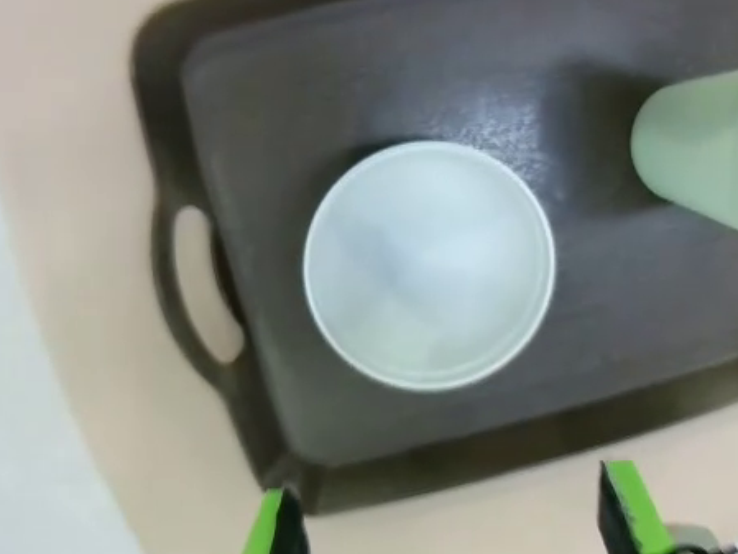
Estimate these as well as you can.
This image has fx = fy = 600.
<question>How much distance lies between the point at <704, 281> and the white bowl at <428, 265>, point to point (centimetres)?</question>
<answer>The distance is about 18.4cm.</answer>
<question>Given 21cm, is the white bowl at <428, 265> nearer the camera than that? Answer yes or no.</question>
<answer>no</answer>
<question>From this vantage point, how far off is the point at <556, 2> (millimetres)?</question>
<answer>286mm or so.</answer>
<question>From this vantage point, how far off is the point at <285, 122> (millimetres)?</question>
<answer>Close to 291mm.</answer>
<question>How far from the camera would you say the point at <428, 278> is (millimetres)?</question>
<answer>303mm.</answer>
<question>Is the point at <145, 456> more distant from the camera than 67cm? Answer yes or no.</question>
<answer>no</answer>
